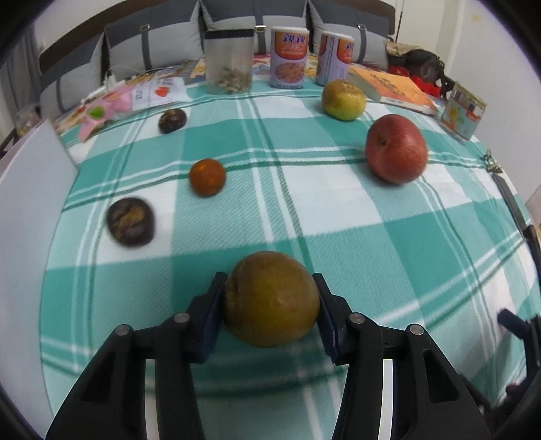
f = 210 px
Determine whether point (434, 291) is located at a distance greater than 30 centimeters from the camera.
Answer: Nope.
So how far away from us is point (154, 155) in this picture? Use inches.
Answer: 8.1 inches from the camera.
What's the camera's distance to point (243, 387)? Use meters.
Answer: 0.093 meters or so.
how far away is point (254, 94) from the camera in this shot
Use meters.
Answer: 0.295 meters from the camera.
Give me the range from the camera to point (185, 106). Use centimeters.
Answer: Roughly 27.5 centimeters from the viewpoint.
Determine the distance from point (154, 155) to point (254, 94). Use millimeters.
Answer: Best guess: 193 millimeters.
